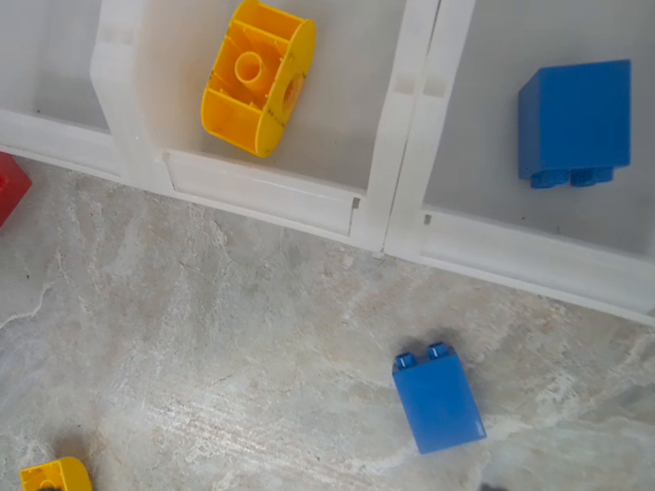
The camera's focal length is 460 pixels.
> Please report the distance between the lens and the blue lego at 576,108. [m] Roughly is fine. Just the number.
0.18
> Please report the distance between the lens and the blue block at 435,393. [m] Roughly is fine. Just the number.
0.22
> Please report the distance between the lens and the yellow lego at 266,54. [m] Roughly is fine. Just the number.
0.21
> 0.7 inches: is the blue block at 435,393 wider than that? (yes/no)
Yes
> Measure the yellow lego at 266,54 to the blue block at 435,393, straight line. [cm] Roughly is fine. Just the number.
17
